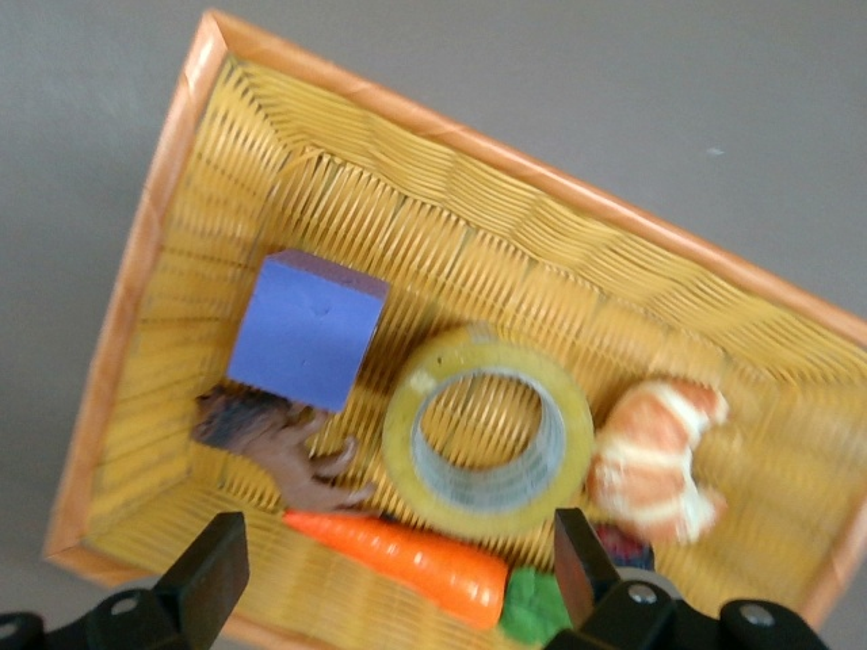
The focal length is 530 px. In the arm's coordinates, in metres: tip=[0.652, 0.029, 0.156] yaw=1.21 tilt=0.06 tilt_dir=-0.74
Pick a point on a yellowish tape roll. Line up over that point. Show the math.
Yellowish tape roll: pixel (474, 504)
Spot straight below the gripper: (418, 405)
Error right in the picture ~ 0.030 m
Error up in the picture ~ -0.062 m
Picture right, in the arm's axes = (cos(yaw), sin(yaw)) = (cos(1.21), sin(1.21)) = (0.353, 0.936)
Picture up, in the arm's axes = (-sin(yaw), cos(yaw)) = (-0.936, 0.353)
Move = error right * picture right + error up * picture up = 0.030 * (0.353, 0.936) + (-0.062) * (-0.936, 0.353) = (0.069, 0.006) m
New position = tip + move = (0.652, 0.029) + (0.069, 0.006) = (0.721, 0.035) m
Distance to move = sqrt(0.069**2 + 0.006**2) = 0.069 m
Lined up already (within 0.02 m)? 0.069 >= 0.02, so no
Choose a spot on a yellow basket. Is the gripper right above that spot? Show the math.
Yellow basket: pixel (285, 152)
Spot straight below the gripper: (418, 405)
Error right in the picture ~ -0.070 m
Error up in the picture ~ 0.133 m
Picture right, in the arm's axes = (cos(yaw), sin(yaw)) = (cos(1.21), sin(1.21)) = (0.353, 0.936)
Picture up, in the arm's axes = (-sin(yaw), cos(yaw)) = (-0.936, 0.353)
Move = error right * picture right + error up * picture up = -0.070 * (0.353, 0.936) + 0.133 * (-0.936, 0.353) = (-0.149, -0.019) m
New position = tip + move = (0.652, 0.029) + (-0.149, -0.019) = (0.503, 0.010) m
Distance to move = sqrt((-0.149)**2 + (-0.019)**2) = 0.150 m
Lined up (within 0.02 m)? 0.150 >= 0.02, so no
